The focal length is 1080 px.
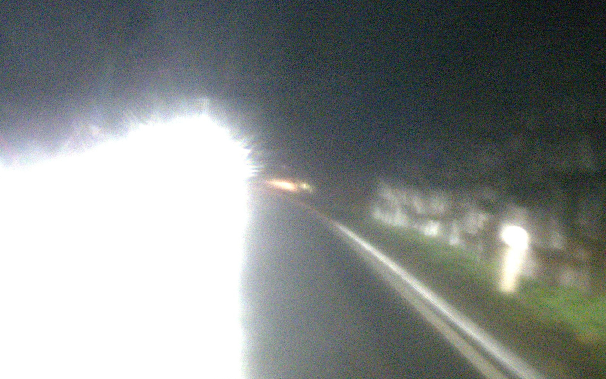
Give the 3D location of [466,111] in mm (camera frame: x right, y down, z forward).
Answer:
(2951, -1325, 19296)

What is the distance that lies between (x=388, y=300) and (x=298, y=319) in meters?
1.97

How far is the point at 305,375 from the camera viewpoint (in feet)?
26.6

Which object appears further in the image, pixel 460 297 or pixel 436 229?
pixel 436 229

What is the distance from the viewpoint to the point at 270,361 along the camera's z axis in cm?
867

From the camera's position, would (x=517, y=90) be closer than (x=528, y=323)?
No

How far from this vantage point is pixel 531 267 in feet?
38.2

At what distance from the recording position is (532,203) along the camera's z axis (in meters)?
11.6

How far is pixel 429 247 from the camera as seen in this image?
1923 centimetres

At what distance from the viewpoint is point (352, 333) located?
1035 cm

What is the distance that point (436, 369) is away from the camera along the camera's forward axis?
27.7 ft

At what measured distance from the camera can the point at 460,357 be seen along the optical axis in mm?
8693

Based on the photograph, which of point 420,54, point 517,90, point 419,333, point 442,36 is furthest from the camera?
point 420,54

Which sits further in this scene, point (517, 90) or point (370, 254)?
point (370, 254)

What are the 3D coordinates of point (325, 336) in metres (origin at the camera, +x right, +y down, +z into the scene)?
(0.23, 1.40, 10.11)

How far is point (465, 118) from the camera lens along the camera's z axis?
63.5 ft

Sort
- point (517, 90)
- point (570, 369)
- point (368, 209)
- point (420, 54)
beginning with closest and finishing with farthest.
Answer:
point (570, 369) → point (517, 90) → point (368, 209) → point (420, 54)

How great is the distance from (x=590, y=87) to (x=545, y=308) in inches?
103

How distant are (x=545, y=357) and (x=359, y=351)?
5.39 feet

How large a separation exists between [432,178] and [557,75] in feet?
30.2

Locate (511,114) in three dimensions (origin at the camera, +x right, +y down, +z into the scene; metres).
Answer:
(2.99, -1.01, 15.35)

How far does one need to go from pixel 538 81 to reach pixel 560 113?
166 cm

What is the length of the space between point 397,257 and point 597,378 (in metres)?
10.5
